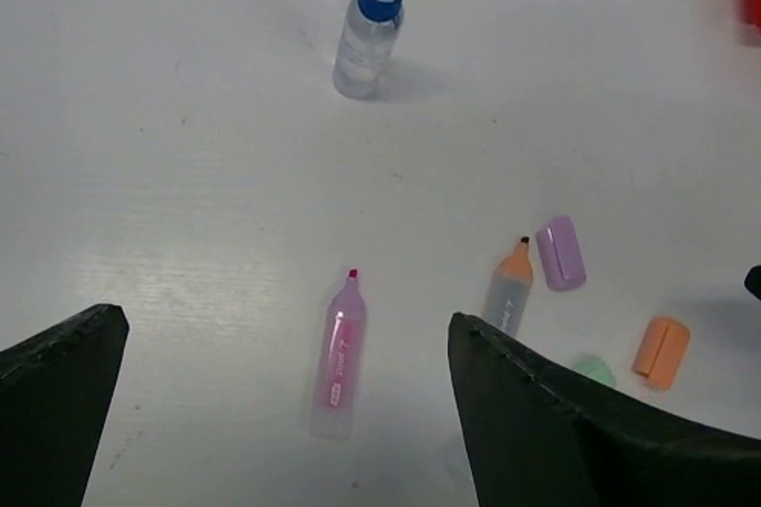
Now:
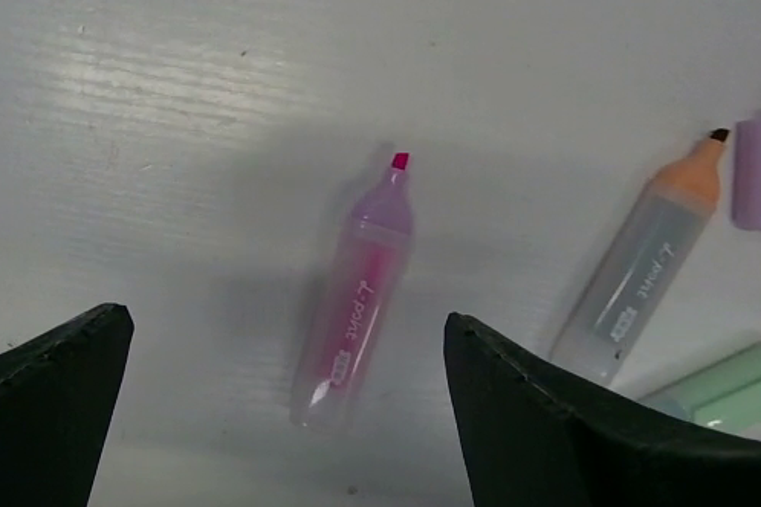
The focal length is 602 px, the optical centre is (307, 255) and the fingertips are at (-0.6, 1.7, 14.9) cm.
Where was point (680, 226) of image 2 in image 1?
[516, 291]
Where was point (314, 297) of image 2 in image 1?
[314, 355]
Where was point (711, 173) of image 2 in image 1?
[525, 260]
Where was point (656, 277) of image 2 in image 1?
[507, 320]
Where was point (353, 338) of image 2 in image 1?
[341, 375]
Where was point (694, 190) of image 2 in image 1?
[518, 270]
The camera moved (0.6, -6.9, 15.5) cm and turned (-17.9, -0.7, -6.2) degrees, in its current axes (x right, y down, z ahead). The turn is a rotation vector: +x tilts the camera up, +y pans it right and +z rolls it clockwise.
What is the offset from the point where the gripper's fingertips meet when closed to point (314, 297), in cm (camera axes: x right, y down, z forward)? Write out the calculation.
Same point in image 1: (314, 355)
Lens distortion: small
Corrected for the turn = (314, 355) rotated by (17.9, 0.7, 6.2) degrees = (321, 166)
Parallax in y = 166 - 297 = -131 px
Pixels from centre = 166 - 255 = -89 px
Depth = (focal length * move down - pixels from centre * move ahead) / parallax = (602 * (-6.9) - (-89) * 15.5) / (-131) = (-4153.8 - (-1379.5)) / (-131) = -2774.3 / (-131) = 21.2 cm
Right of the camera = (x - centre x) * depth / focal length = (314 - 307) * 21.2 / 602 = 0.2 cm
Down from the camera = (y - centre y) * depth / focal length = (297 - 255) * 21.2 / 602 = 1.5 cm
From the fingertips = (right, down, depth) - fingertips = (0.2, 1.5, 21.2) - (-0.6, 1.7, 14.9) = (0.8, -0.2, 6.3) cm
Between the fingers? no
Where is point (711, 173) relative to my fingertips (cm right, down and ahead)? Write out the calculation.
Same point in image 1: (525, 260)
Lens distortion: small
Corrected for the turn = (525, 260) rotated by (17.9, 0.7, 6.2) degrees = (551, 92)
Parallax in x = 551 - 711 = -160 px
Pixels from centre = 551 - 307 = 244 px
Depth = (focal length * move right - pixels from centre * move ahead) / parallax = (602 * 0.6 - 244 * 15.5) / (-160) = (361.2 - 3782) / (-160) = -3420.8 / (-160) = 21.4 cm
Right of the camera ~ 14.6 cm
Down from the camera ~ -3.0 cm
From the fingertips = (right, down, depth) - fingertips = (14.6, -3.0, 21.4) - (-0.6, 1.7, 14.9) = (15.2, -4.7, 6.5) cm
Between the fingers? no
